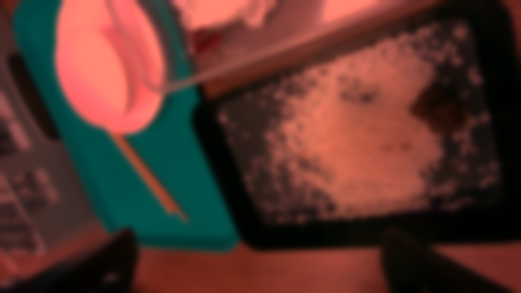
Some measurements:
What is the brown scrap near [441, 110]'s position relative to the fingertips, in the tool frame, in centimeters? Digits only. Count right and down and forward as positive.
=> (14.2, -1.1, 12.8)
